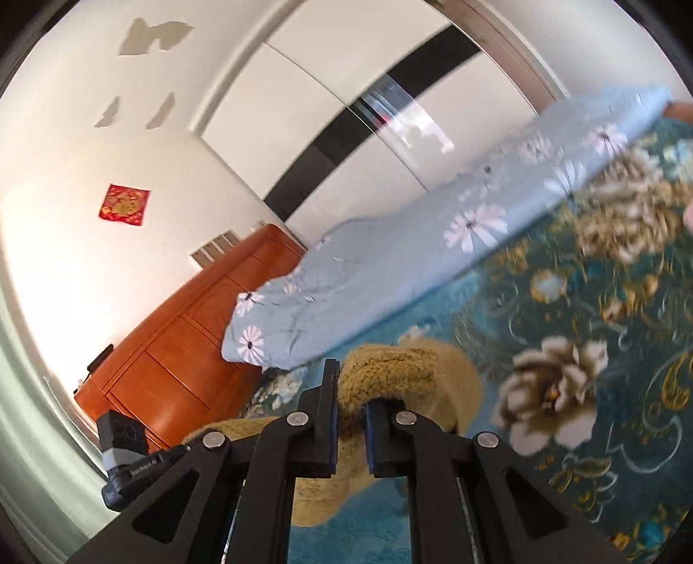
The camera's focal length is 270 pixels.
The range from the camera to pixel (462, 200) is 0.86 metres.
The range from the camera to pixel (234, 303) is 1.25 metres.
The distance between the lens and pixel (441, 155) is 1.49 metres.
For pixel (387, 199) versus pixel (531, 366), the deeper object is pixel (387, 199).
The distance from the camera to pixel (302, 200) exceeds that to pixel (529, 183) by 1.40 metres.
